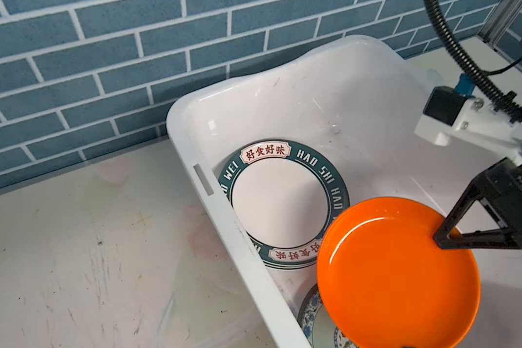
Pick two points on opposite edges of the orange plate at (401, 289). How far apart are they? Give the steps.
Real size ≈ 12.4 cm
Opposite edges: (339, 327), (437, 247)
Size in pixels = sqrt((437 - 339)^2 + (327 - 247)^2) = 127 px
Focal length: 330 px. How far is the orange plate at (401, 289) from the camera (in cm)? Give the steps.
Depth = focal length * real size / size in pixels = 330 * 12.4 / 127 = 32.2 cm
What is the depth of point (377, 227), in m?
0.349
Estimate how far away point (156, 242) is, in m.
0.443
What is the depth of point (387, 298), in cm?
33.5
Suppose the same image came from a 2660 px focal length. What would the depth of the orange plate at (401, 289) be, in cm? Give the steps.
Depth = focal length * real size / size in pixels = 2660 * 12.4 / 127 = 259.7 cm
